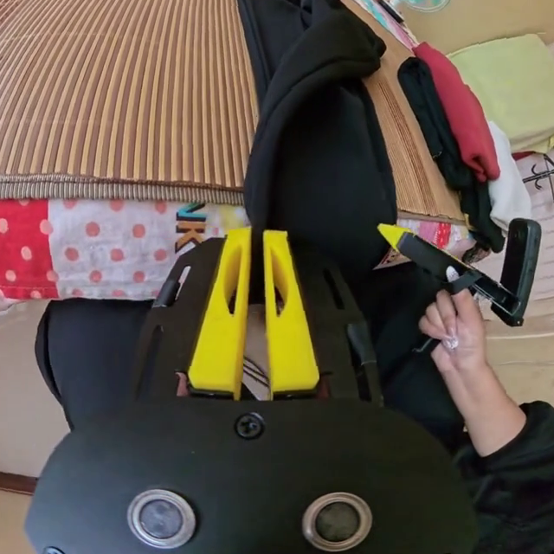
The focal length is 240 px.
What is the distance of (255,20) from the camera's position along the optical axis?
0.616 ft

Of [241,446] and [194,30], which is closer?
[241,446]

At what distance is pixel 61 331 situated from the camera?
14.2cm

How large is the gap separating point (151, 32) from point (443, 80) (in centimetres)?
62.9

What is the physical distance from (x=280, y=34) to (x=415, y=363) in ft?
1.820

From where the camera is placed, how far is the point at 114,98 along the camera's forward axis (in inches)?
4.57

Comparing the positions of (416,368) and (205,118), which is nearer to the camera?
(205,118)

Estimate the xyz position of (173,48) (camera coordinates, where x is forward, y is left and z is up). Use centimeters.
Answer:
(14.0, 9.1, 20.0)

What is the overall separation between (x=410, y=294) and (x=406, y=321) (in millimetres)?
54

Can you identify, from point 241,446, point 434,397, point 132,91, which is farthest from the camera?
point 434,397

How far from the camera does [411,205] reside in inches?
14.16

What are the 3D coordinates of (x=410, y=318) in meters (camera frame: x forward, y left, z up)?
(0.429, -0.253, -0.084)

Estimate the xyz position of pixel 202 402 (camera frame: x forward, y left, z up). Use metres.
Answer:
(0.055, 0.018, -0.031)

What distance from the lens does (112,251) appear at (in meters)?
0.135

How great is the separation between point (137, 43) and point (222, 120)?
11.2cm

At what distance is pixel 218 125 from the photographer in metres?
0.165

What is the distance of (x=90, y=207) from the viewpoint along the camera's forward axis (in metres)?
0.116

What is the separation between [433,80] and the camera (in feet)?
1.289

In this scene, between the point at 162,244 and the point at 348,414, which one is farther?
the point at 162,244

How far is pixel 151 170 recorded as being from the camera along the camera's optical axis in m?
0.133

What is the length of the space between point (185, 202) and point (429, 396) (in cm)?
47.1

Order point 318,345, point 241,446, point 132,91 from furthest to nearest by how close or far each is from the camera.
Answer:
point 132,91 > point 318,345 > point 241,446

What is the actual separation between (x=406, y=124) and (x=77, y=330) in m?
0.626
